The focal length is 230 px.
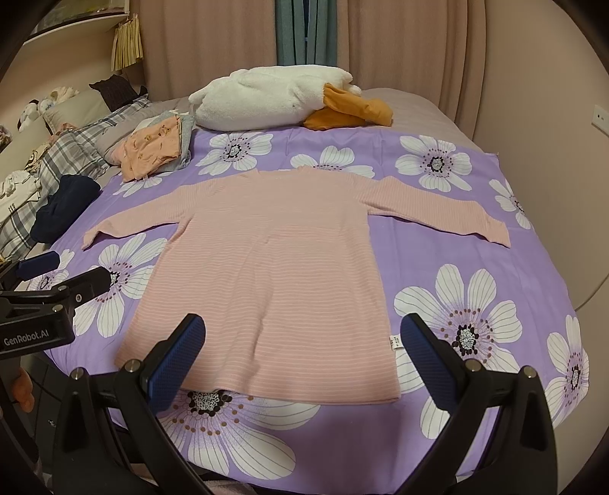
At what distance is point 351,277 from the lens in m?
0.316

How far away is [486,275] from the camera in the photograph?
0.304m

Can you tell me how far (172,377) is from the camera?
2.78 inches

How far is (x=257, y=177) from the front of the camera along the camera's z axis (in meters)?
0.533

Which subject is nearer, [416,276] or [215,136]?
[416,276]

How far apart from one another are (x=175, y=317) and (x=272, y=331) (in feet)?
0.453

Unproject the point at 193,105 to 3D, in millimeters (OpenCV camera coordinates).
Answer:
(-384, -491, 624)

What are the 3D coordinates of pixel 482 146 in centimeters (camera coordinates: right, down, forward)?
(106.8, -62.1, 101.8)

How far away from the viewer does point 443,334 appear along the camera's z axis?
248 mm

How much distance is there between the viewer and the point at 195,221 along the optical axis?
423 millimetres

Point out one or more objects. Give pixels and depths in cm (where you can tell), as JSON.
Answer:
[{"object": "small white tag", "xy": [395, 342]}, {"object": "white plush pillow", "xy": [267, 97], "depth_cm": 54.1}, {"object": "purple flowered sheet", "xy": [438, 244], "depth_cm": 36.0}]

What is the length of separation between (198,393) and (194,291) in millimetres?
144

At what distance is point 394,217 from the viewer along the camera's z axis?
0.416m

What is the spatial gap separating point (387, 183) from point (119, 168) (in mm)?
999

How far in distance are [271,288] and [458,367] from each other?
0.880 feet

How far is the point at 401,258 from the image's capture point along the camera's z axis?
342 millimetres

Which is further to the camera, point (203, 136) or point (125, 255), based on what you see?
point (203, 136)
